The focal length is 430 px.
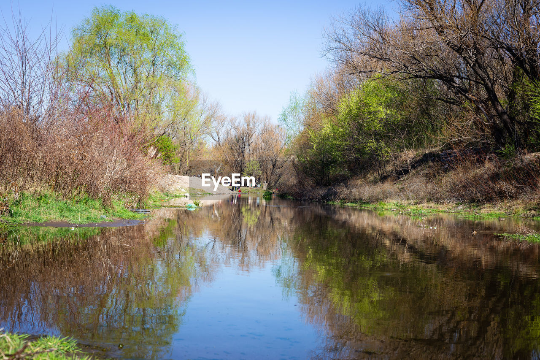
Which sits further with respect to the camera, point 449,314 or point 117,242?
point 117,242

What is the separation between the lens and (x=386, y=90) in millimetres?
29984

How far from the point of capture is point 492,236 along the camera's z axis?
38.8 feet

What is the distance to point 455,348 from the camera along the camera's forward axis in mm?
3934

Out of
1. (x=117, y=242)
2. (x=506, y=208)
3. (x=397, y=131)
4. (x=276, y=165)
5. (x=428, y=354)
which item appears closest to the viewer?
(x=428, y=354)

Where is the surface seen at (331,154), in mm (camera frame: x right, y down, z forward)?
(5157, -2127, 35906)

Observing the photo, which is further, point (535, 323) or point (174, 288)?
point (174, 288)

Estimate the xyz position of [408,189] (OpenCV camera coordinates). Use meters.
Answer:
(8.59, 0.58, 26.58)

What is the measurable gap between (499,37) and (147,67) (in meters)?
24.2

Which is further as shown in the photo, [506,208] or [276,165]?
[276,165]

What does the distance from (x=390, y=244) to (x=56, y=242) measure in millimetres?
7369

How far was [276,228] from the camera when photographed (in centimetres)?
1370

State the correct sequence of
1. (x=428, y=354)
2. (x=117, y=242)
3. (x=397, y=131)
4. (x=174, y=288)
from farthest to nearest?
1. (x=397, y=131)
2. (x=117, y=242)
3. (x=174, y=288)
4. (x=428, y=354)

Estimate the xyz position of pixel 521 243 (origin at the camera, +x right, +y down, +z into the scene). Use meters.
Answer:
(6.12, 1.55, 10.39)

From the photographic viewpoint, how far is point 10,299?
4.72 metres

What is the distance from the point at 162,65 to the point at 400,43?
19.3 meters

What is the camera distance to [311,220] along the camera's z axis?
56.2 feet

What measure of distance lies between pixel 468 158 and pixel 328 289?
71.9 feet

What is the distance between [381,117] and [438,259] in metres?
23.1

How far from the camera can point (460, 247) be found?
32.4 feet

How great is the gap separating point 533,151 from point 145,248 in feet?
73.0

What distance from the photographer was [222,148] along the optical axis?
75.4 meters

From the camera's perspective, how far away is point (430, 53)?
73.3ft
